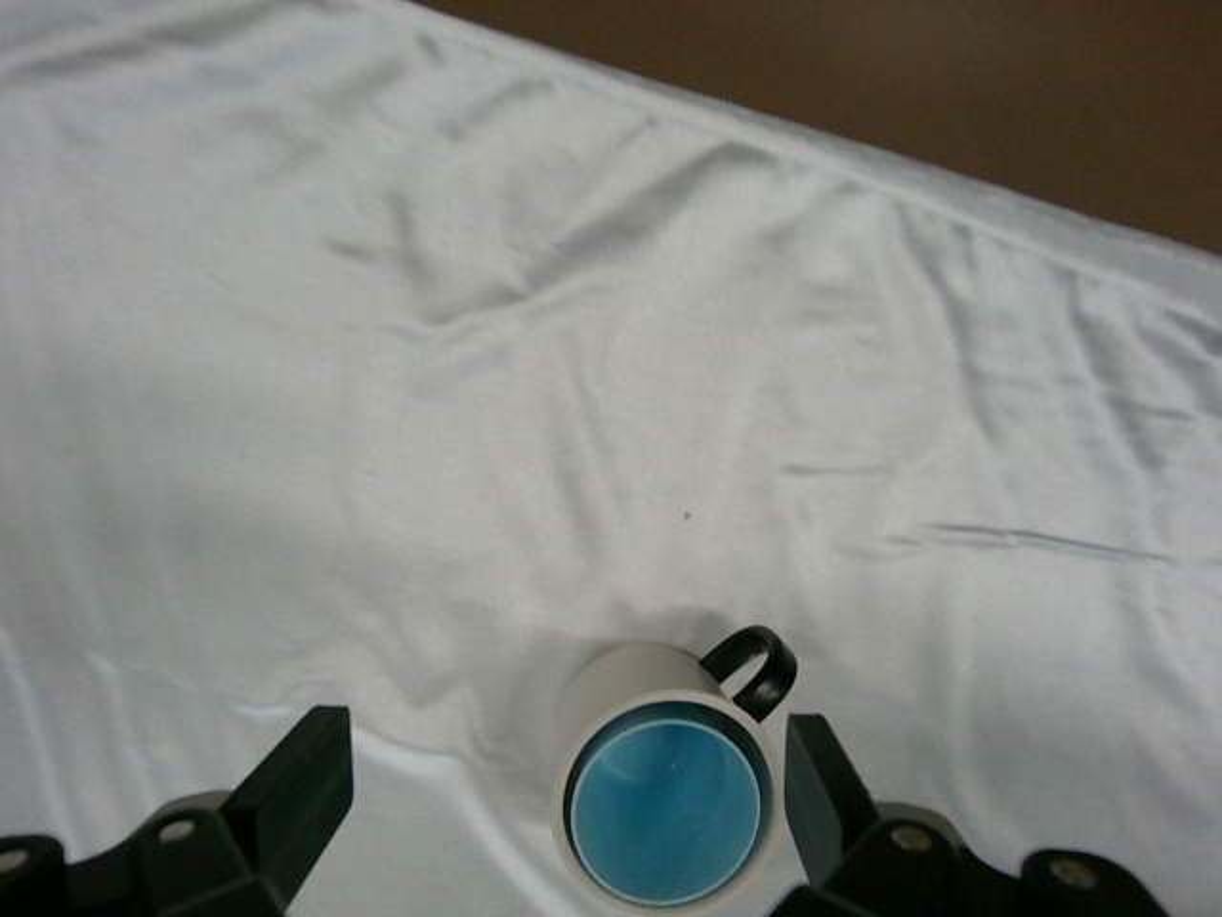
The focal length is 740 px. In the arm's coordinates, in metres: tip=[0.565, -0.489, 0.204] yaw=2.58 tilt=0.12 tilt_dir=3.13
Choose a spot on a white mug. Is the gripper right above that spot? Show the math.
White mug: at (644, 690)
Going straight down, the gripper lands at: (555, 582)
Gap right in the picture ≈ 0.034 m
Gap up in the picture ≈ -0.032 m
Picture right, in the arm's axes = (cos(yaw), sin(yaw)) = (cos(2.58), sin(2.58)) = (-0.846, 0.533)
Picture up, in the arm's axes = (-sin(yaw), cos(yaw)) = (-0.533, -0.846)
Move = gap right * picture right + gap up * picture up = 0.034 * (-0.846, 0.533) + (-0.032) * (-0.533, -0.846) = (-0.012, 0.045) m
New position = tip + move = (0.565, -0.489) + (-0.012, 0.045) = (0.553, -0.444) m
Distance to move = sqrt((-0.012)^2 + 0.045^2) = 0.047 m
Lined up (within 0.02 m)? 0.047 >= 0.02, so no
